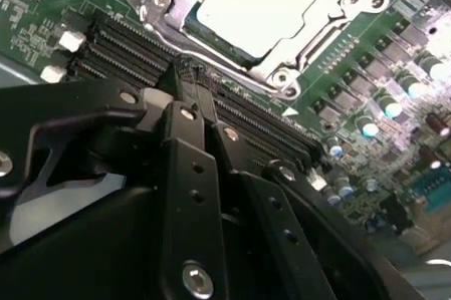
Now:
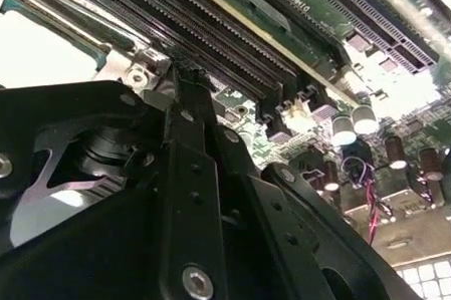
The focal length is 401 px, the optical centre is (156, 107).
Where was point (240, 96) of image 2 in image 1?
[439, 13]
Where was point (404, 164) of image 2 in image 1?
out of view
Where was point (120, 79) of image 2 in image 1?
[338, 3]
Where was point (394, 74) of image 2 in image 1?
out of view
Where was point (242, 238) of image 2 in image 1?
on the gripper
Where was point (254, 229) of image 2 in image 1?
on the gripper
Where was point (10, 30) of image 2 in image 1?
out of view
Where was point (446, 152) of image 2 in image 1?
out of view
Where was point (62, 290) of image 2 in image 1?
on the gripper
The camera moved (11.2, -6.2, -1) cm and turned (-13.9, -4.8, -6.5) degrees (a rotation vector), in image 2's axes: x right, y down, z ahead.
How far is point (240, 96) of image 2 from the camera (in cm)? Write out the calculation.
In image 1: (439, 13)
Lens distortion: small
With the camera's turn undone = (439, 13) rotated by (13.9, 4.8, 6.5) degrees = (537, -67)
Disparity in x = 537 - 240 = 297 px
Pixels from centre = 537 - 156 = 381 px
Depth = (focal length * move right - pixels from centre * move ahead) / disparity = (401 * 11.2 - 381 * (-1)) / 297 = (4491.2 - (-381)) / 297 = 4872.2 / 297 = 16.4 cm
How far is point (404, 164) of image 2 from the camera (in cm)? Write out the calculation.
In image 1: out of view, so can't triangulate
Depth by eye: about 15.3 cm
